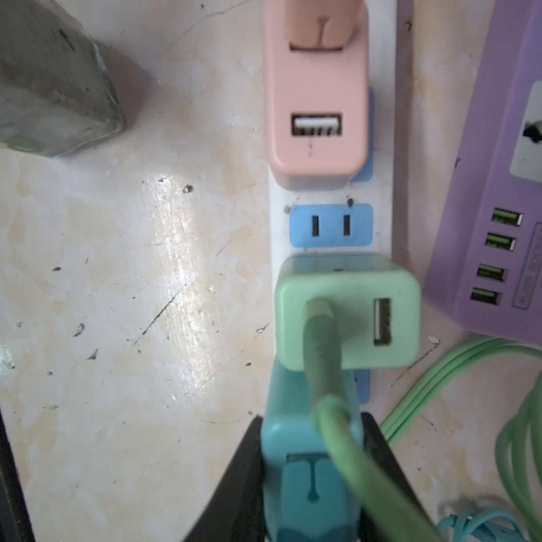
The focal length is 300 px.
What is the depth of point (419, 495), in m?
0.17
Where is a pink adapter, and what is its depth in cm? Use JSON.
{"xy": [315, 118], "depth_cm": 7.4}
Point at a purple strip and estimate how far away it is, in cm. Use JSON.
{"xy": [514, 262], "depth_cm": 12.4}
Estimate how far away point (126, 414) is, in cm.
16.5
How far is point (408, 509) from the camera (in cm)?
5.1
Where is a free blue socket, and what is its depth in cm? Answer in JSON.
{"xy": [331, 225], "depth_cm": 12.1}
